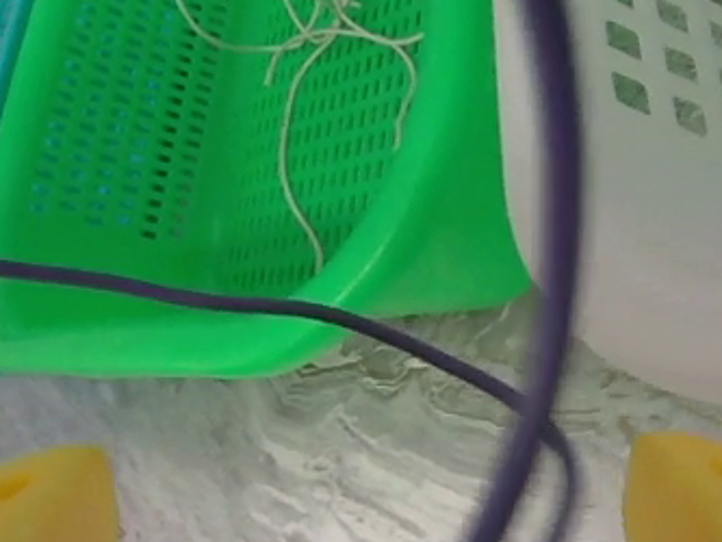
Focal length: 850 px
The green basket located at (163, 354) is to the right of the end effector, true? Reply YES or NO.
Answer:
NO
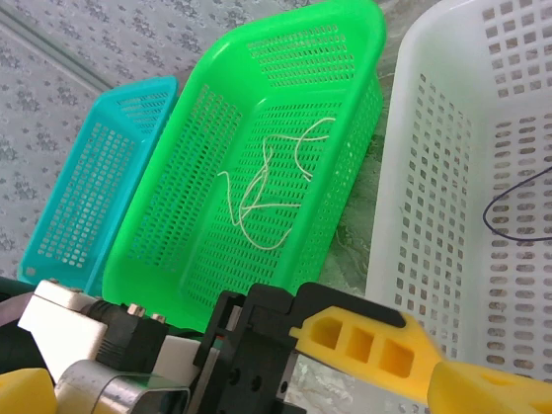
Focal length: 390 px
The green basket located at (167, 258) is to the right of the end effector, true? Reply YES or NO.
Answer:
NO
